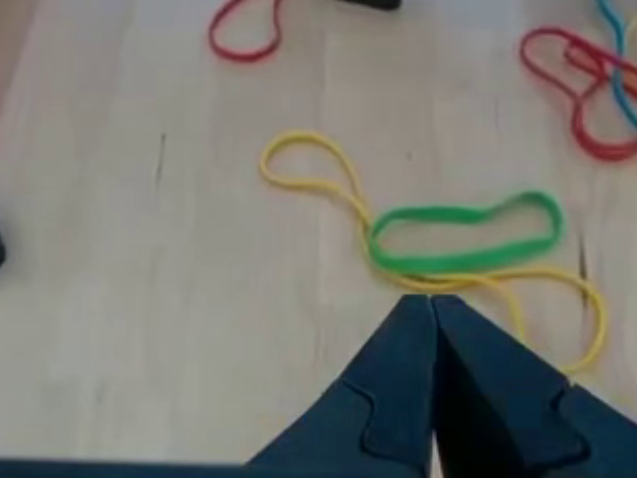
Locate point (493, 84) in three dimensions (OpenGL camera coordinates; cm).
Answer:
(7.6, 6.7, -28.8)

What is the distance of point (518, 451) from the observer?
6.2cm

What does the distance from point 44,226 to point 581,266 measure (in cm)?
20.4

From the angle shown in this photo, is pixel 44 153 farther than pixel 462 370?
Yes

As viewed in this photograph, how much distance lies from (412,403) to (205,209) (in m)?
0.20

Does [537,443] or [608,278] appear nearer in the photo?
[537,443]

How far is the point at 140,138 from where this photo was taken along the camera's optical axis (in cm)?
28.4

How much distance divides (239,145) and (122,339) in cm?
9.0

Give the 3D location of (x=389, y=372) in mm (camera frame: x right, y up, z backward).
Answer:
(8, -15, -78)

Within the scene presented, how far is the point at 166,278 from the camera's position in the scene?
9.93 inches

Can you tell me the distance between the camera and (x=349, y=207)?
0.26 metres

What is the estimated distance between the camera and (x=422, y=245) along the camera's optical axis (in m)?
0.25

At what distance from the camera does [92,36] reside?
313 millimetres

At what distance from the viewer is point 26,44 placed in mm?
313

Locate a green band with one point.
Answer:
(466, 228)

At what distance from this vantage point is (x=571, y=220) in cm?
25.5

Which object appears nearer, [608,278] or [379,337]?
[379,337]

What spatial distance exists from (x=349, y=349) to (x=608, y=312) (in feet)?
0.30
